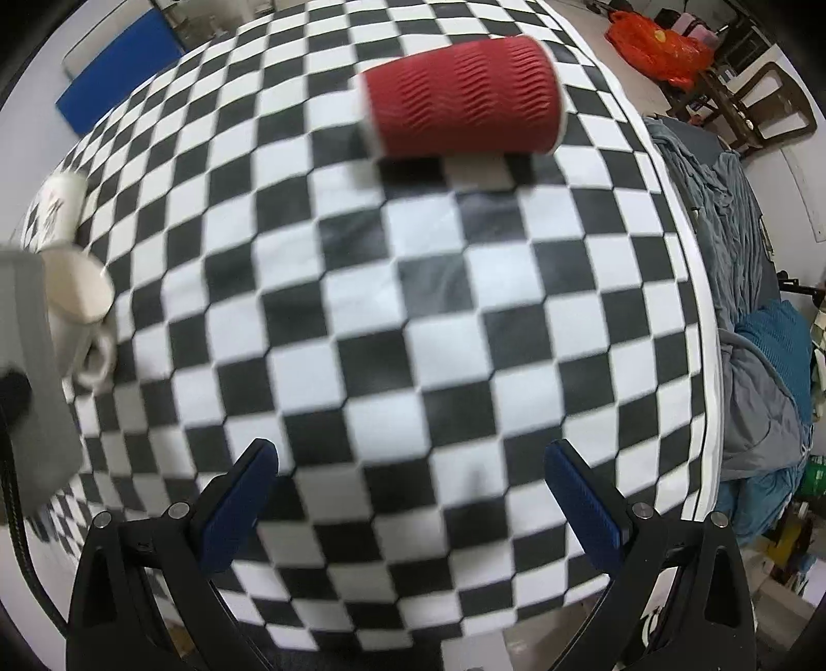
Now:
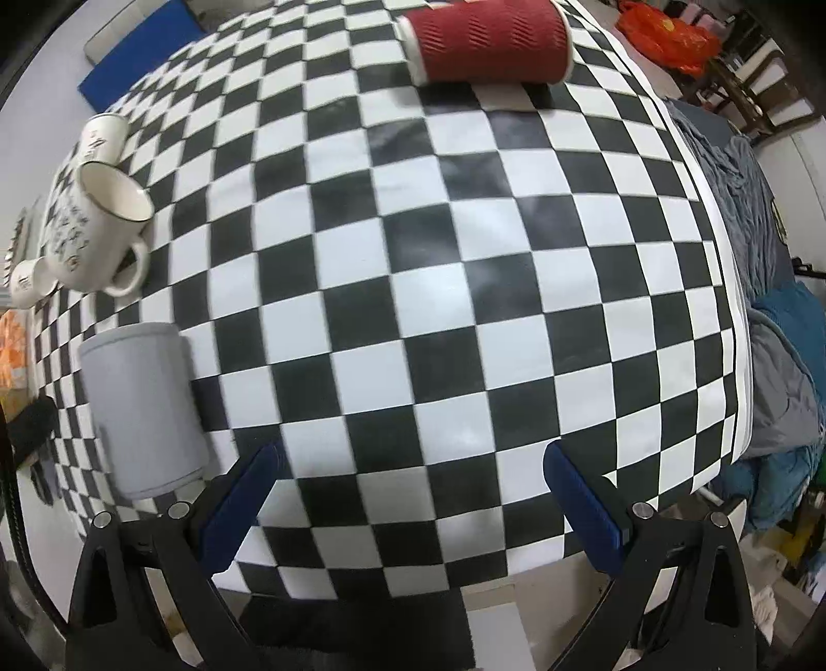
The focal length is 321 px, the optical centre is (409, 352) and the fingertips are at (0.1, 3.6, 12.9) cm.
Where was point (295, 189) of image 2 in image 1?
[246, 296]
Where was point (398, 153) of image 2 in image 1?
[352, 255]
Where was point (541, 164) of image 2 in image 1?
[514, 263]
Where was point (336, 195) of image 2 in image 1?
[287, 309]
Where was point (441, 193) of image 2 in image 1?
[397, 308]
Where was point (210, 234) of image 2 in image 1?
[169, 336]
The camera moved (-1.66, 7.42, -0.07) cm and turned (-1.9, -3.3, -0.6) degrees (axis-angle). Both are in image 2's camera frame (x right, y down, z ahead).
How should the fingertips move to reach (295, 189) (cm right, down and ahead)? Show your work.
Match in image 1: (246, 296)
Lens distortion: too large to triangulate
Estimated depth ≈ 20.5 cm
Right of the camera ≈ -8.5 cm
Down from the camera ≈ -12.0 cm
Offset = (right, down, depth) - fingertips = (-8.5, -12.0, 20.5) - (0.1, 3.6, 12.9) = (-8.6, -15.6, 7.6) cm
If I closed now, would that point be between the fingertips? no
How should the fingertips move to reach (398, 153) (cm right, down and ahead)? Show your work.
Match in image 1: (352, 255)
Lens distortion: too large to triangulate
Estimated depth ≈ 19.9 cm
Right of the camera ≈ -0.8 cm
Down from the camera ≈ -14.3 cm
Offset = (right, down, depth) - fingertips = (-0.8, -14.3, 19.9) - (0.1, 3.6, 12.9) = (-0.9, -17.9, 7.0) cm
If I closed now, would that point be between the fingertips? no
